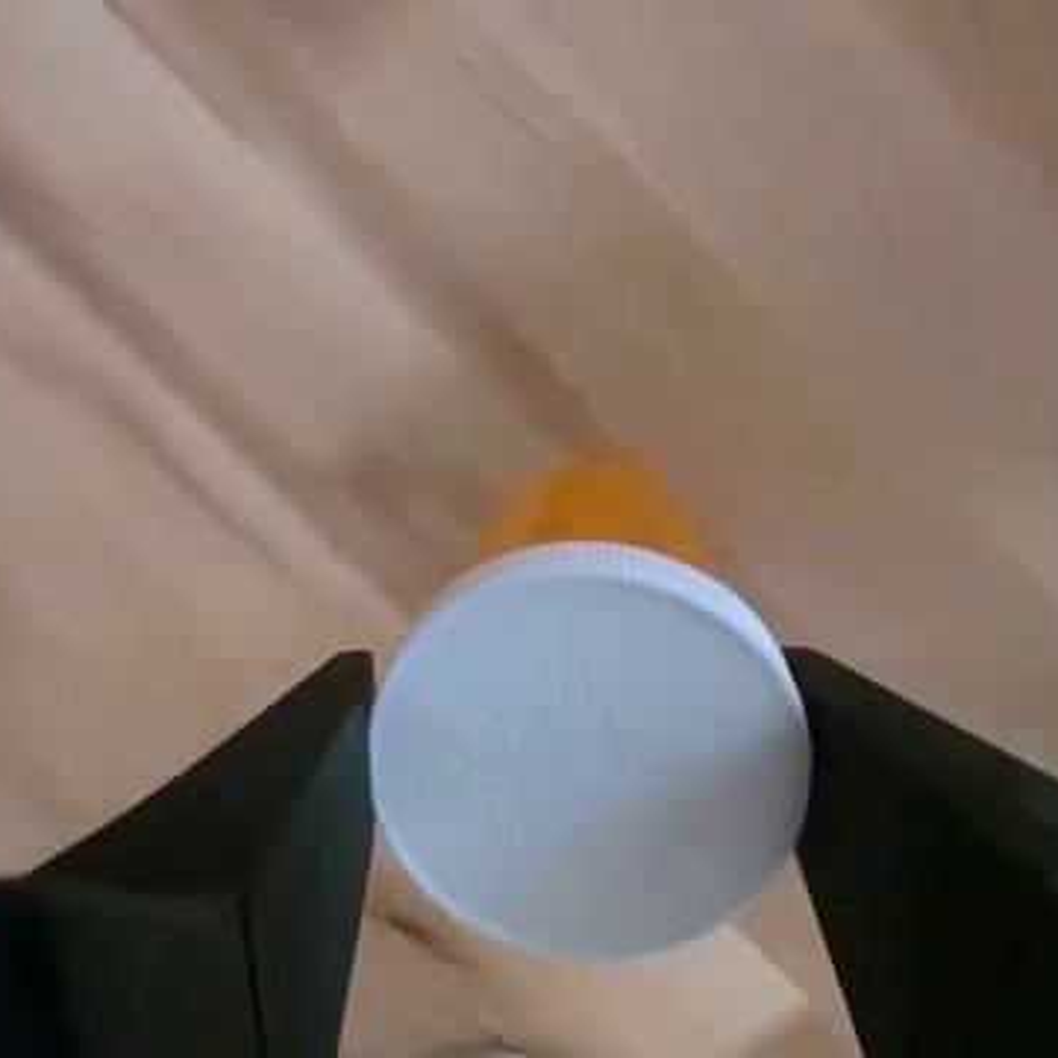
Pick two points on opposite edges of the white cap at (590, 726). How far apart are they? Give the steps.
Actual span ~ 4.2 cm
Endpoints: (590, 545), (590, 956)
Span in pixels = 956 - 545 = 411 px
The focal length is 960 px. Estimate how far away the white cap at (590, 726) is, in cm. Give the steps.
Distance = focal length * actual span / span in pixels = 960 * 4.2 / 411 = 9.8 cm
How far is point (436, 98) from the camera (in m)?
0.166
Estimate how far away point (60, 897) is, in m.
0.043
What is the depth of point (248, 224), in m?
0.175
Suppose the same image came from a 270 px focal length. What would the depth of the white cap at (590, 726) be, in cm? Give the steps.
Distance = focal length * actual span / span in pixels = 270 * 4.2 / 411 = 2.8 cm
